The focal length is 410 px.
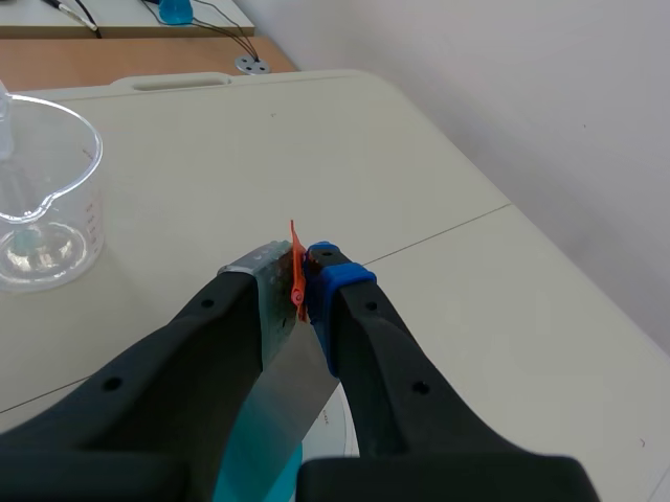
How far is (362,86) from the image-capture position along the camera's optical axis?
0.515 metres

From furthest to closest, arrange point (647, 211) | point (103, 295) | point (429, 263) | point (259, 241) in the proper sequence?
point (647, 211), point (429, 263), point (259, 241), point (103, 295)

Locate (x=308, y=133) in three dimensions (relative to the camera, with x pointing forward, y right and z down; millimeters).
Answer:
(426, -35, -120)

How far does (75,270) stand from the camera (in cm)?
25.9

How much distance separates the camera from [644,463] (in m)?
0.297

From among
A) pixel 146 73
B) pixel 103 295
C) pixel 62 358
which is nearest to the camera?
pixel 62 358

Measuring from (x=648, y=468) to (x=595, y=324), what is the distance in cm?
11.9

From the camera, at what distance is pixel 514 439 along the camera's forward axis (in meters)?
0.280

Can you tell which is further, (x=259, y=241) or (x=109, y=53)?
(x=109, y=53)

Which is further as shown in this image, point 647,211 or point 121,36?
point 121,36

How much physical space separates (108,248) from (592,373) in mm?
388

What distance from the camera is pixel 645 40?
17.13 inches

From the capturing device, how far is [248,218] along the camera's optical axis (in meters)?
0.334

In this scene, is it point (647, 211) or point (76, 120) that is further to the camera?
point (647, 211)

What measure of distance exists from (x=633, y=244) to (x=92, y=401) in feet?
1.956

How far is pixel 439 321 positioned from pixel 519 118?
382 millimetres

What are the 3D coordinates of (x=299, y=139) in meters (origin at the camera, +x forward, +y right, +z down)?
(0.416, -0.042, -0.110)

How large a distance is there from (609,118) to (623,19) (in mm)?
105

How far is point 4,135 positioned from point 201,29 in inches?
30.77

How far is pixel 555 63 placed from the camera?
1.676 feet

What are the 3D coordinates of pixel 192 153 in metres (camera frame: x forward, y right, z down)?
(0.360, -0.132, -0.084)

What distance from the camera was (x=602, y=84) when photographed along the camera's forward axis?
478 millimetres

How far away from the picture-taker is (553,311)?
367mm
